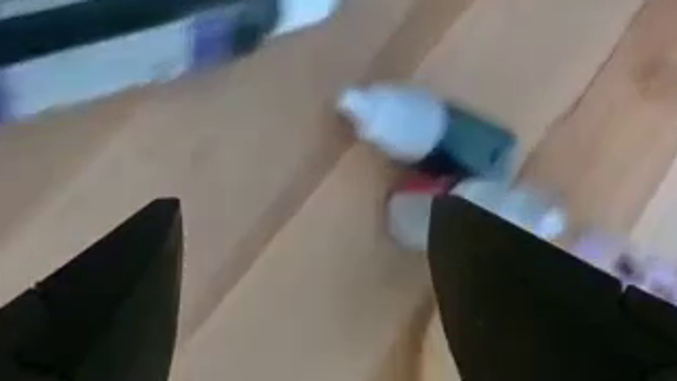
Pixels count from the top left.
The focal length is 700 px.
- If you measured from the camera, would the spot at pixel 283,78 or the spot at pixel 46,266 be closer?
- That would be the spot at pixel 46,266.
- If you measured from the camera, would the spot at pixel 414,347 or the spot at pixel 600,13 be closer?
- That would be the spot at pixel 414,347.
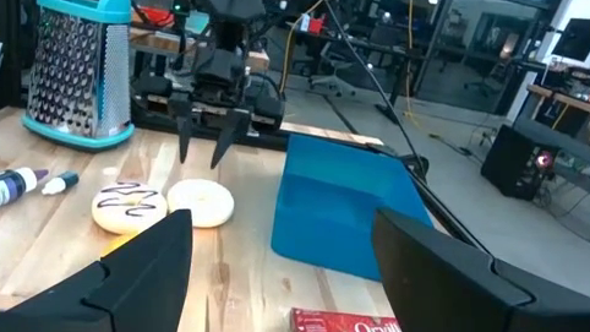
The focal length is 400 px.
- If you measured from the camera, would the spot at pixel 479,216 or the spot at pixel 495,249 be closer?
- That would be the spot at pixel 495,249.
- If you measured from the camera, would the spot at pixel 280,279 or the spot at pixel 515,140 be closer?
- That would be the spot at pixel 280,279.
